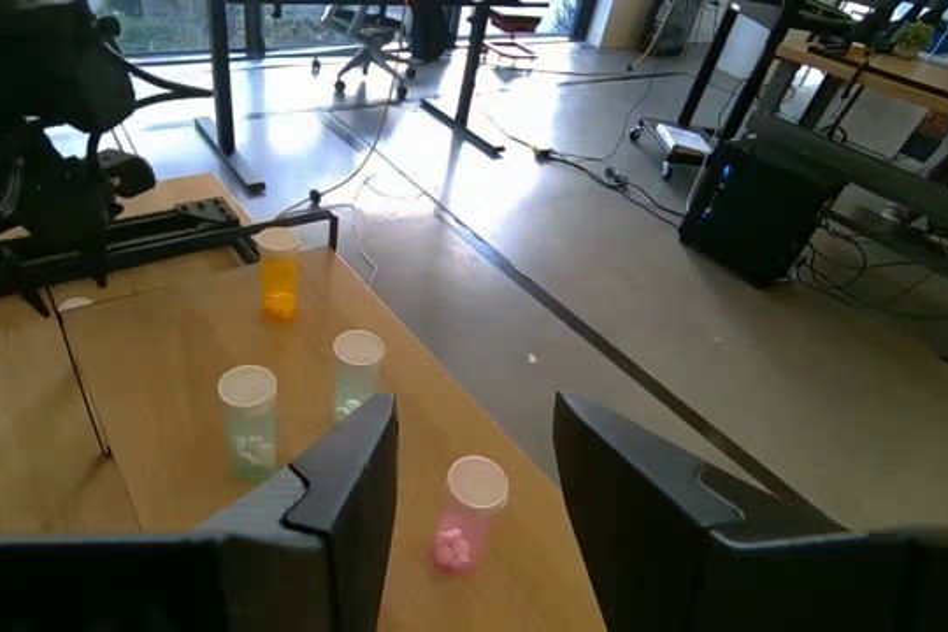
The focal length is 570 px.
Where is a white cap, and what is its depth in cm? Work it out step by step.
Position in the image: (250, 385)
Edge pixels: (218, 389), (276, 389)
Apparent span = 276 - 218 = 58 px
True span ~ 2.6 cm
Distance = focal length * true span / apparent span = 570 * 2.6 / 58 = 25.6 cm
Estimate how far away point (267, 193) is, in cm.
233.4
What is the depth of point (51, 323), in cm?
54.8
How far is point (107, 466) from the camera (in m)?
0.445
